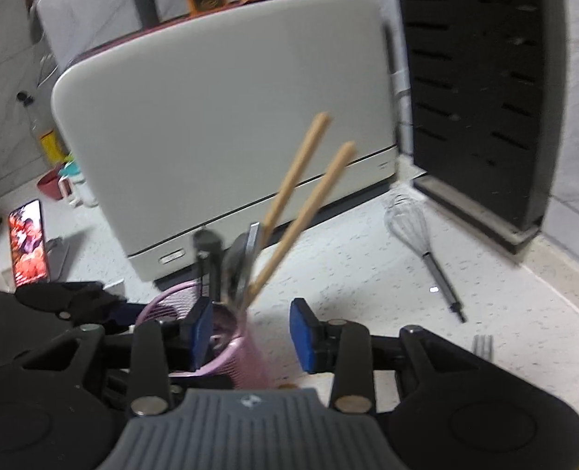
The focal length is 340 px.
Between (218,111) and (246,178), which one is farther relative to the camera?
(246,178)

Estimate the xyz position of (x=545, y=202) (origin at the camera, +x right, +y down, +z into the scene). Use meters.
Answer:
(0.248, -0.028, 0.266)

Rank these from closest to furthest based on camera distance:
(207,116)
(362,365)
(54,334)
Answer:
(362,365), (54,334), (207,116)

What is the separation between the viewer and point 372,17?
0.335 meters

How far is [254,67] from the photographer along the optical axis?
310 mm

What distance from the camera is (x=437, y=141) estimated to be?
326mm

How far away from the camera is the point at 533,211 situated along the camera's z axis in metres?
0.261

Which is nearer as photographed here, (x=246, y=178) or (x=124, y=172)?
(x=124, y=172)

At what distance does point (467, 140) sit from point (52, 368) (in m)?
0.338

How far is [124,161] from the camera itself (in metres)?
0.299

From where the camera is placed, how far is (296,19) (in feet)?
0.989

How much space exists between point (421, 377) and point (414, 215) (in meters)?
0.384

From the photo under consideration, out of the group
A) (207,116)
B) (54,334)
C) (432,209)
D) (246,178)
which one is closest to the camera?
(54,334)

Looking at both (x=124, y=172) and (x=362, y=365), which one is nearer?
(x=362, y=365)

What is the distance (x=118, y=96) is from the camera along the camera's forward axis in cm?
26.5

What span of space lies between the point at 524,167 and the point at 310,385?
0.258m

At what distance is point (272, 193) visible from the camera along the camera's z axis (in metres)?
0.399

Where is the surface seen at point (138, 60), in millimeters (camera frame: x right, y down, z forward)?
(-130, -155, 257)

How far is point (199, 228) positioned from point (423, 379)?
1.118 feet

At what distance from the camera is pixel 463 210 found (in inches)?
13.07

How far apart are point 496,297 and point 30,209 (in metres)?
0.647

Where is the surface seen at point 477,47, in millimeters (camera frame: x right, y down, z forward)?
(160, -150, 224)

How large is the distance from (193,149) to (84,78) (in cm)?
12.9
